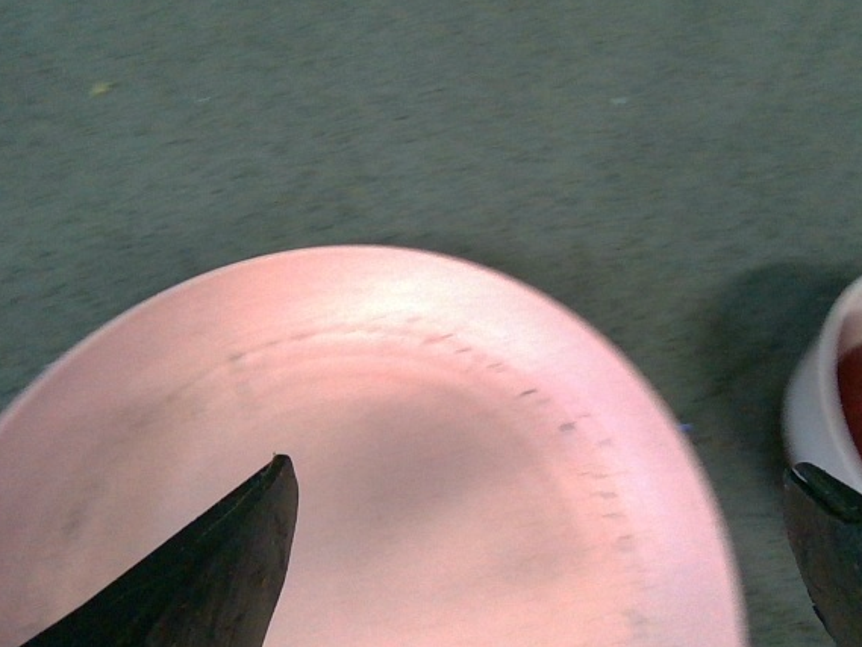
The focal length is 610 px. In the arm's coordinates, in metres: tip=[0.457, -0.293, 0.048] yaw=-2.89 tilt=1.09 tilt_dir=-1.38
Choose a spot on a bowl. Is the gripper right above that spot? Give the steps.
Bowl: pixel (512, 543)
Where the gripper would land: (460, 599)
Gap right in the image: about 0.017 m
Gap up in the image: about 0.017 m
Image right, in the arm's axes = (cos(yaw), sin(yaw)) = (cos(-2.89), sin(-2.89)) = (-0.969, -0.249)
Image up, in the arm's axes = (-sin(yaw), cos(yaw)) = (0.249, -0.969)
Move = gap right * image right + gap up * image up = 0.017 * (-0.969, -0.249) + 0.017 * (0.249, -0.969) = (-0.012, -0.021) m
Goal = tip + move = (0.457, -0.293) + (-0.012, -0.021) = (0.445, -0.314) m
Length of the move = sqrt((-0.012)^2 + (-0.021)^2) = 0.024 m
Lined up (within 0.02 m)? 0.024 >= 0.02, so no
